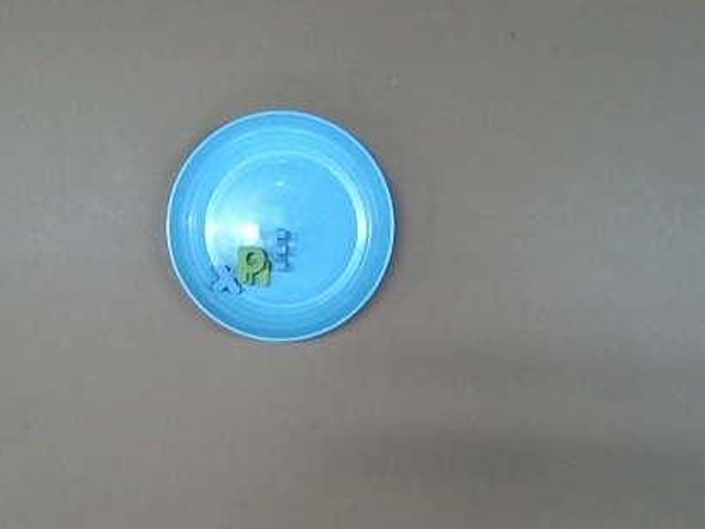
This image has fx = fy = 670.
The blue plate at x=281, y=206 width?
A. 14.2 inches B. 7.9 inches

B

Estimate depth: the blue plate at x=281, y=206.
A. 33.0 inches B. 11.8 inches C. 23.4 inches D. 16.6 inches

C

